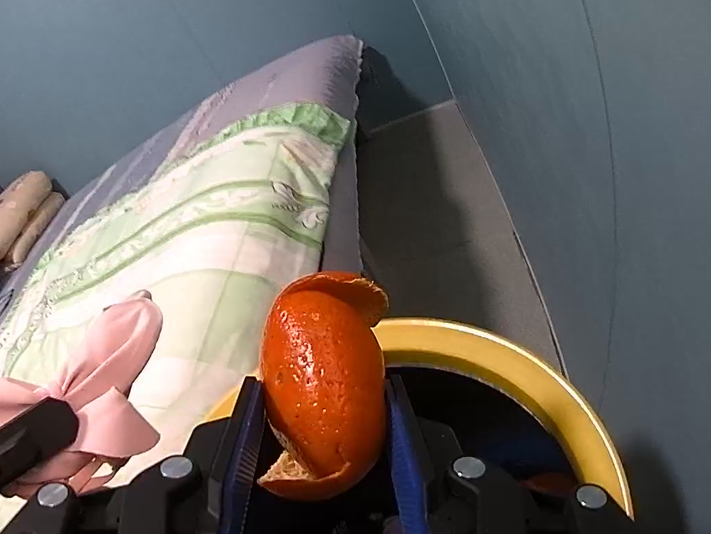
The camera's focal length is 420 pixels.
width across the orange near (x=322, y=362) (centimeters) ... 3
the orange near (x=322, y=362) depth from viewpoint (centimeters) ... 11
